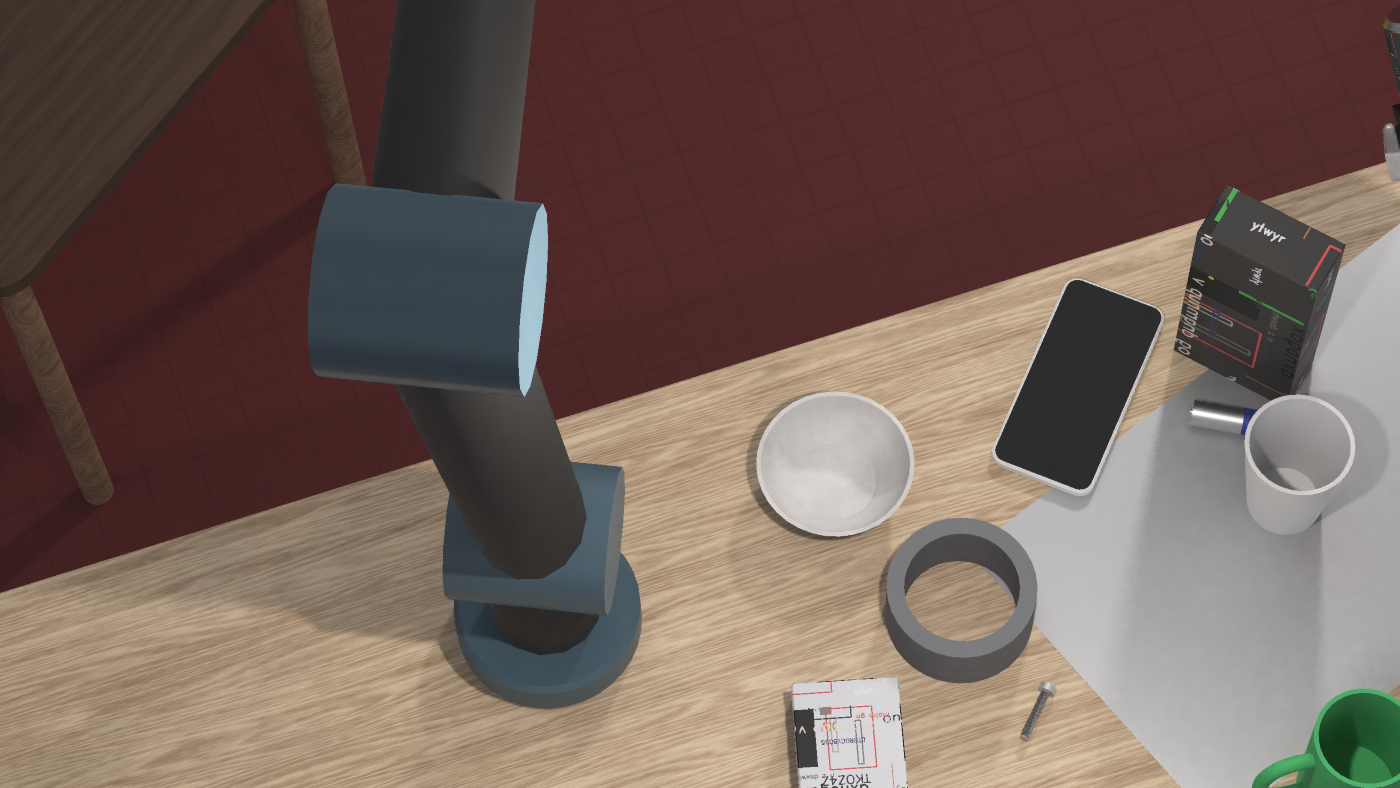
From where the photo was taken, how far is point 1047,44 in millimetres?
3685

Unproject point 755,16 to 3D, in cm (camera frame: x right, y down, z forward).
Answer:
(5.3, -36.2, 370.6)

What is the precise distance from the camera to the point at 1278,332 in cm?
254.8

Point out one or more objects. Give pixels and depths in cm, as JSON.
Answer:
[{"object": "bowl", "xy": [835, 464], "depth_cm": 262.2}]

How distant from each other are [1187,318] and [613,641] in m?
0.45

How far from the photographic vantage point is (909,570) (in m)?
2.55

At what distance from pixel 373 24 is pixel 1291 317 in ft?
4.65

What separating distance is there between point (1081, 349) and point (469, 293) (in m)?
0.89

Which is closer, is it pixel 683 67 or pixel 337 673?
pixel 337 673

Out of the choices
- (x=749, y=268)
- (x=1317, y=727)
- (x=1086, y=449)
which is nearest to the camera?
(x=1317, y=727)

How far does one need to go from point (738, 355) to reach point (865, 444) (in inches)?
36.93

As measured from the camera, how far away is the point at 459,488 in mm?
2175

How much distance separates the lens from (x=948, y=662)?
8.285 feet

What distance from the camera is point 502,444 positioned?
206.6cm

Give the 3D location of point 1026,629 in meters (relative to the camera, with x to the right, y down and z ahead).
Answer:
(0.214, 0.154, 2.533)

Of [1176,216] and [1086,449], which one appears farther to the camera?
[1176,216]

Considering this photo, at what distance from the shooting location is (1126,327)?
2.65 m

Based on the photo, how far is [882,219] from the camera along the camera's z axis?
3.61 meters
